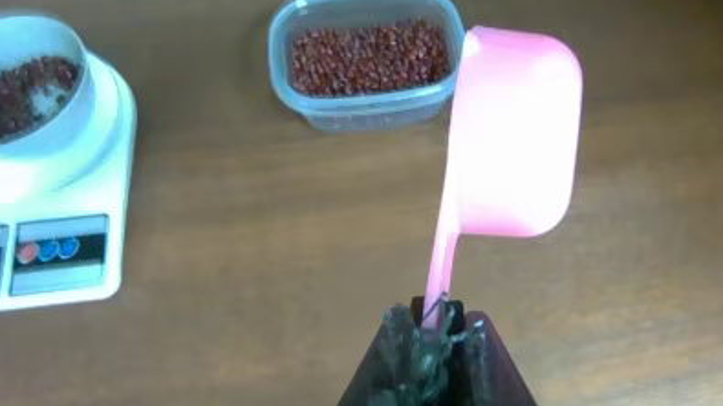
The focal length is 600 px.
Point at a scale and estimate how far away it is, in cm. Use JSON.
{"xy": [11, 222], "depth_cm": 44.9}
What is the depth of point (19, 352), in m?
0.425
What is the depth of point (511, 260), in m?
0.484
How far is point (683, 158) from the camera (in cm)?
54.3
